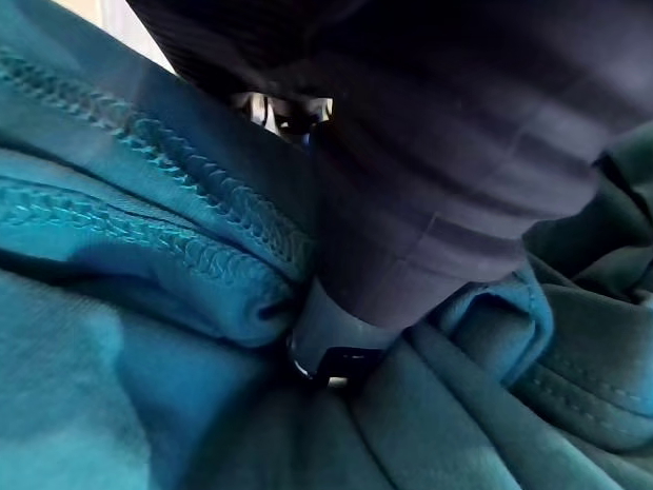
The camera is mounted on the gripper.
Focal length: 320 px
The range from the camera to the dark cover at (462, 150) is 5.3 cm.
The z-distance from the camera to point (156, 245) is 7.2 cm.
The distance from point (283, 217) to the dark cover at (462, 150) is 4.1 cm.
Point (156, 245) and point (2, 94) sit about 4.6 cm from each other.
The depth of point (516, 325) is 7.1 cm.
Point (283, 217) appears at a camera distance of 7.5 cm.
